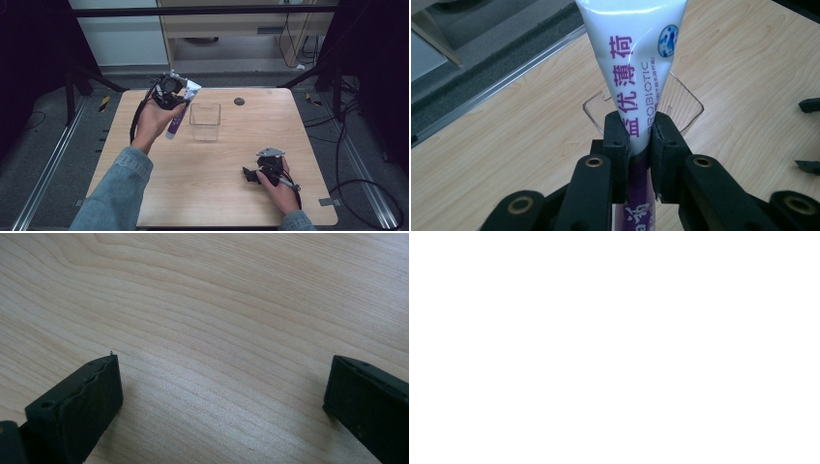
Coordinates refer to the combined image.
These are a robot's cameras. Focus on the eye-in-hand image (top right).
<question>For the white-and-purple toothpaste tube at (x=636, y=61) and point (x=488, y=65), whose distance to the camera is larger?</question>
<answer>Point (x=488, y=65)</answer>
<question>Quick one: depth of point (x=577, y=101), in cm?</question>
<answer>38.1cm</answer>
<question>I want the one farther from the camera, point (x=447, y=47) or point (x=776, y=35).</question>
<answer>Point (x=447, y=47)</answer>
